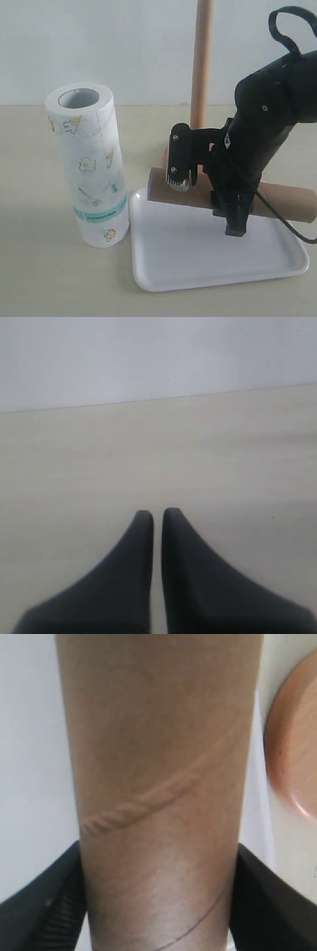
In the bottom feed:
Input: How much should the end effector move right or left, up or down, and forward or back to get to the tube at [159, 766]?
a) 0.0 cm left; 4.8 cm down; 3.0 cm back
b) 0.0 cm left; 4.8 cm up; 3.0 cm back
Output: b)
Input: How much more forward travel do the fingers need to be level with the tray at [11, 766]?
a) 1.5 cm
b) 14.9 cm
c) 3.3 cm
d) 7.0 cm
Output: d)
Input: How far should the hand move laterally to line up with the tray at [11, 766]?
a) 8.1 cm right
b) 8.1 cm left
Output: b)
